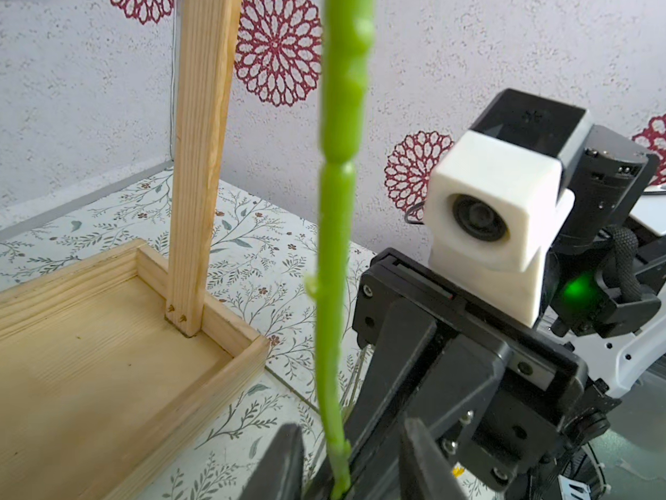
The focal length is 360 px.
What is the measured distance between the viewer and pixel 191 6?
27.7cm

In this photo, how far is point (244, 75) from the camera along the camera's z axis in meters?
0.73

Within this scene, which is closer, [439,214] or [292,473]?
[292,473]

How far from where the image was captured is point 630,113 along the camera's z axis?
1.678 ft

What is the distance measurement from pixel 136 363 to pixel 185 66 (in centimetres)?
30.2

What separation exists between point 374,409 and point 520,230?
0.08 meters

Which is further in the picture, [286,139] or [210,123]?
[286,139]

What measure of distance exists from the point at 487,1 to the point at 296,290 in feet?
1.70

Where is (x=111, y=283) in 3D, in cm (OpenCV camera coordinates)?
(-28.5, 4.0, 48.9)

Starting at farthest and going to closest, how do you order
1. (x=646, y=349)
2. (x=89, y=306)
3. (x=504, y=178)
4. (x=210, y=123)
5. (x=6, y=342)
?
1. (x=89, y=306)
2. (x=6, y=342)
3. (x=646, y=349)
4. (x=210, y=123)
5. (x=504, y=178)

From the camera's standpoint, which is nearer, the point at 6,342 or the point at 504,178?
the point at 504,178

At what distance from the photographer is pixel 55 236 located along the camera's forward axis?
53.3cm

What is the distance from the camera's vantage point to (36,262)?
1.611 feet

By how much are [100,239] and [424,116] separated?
1.814 feet

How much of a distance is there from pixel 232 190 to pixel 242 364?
1.430 ft

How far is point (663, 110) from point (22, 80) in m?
0.91

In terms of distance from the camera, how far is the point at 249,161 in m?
0.81

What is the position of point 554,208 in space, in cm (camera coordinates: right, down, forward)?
(7.1, -1.2, 10.8)

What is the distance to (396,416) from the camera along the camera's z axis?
13.4 centimetres

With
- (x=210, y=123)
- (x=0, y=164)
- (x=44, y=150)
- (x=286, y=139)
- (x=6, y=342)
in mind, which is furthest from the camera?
(x=286, y=139)

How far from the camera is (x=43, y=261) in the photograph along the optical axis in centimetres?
49.5

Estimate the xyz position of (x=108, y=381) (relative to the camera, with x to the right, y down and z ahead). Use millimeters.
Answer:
(-233, 128, 398)

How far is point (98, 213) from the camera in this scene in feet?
1.94
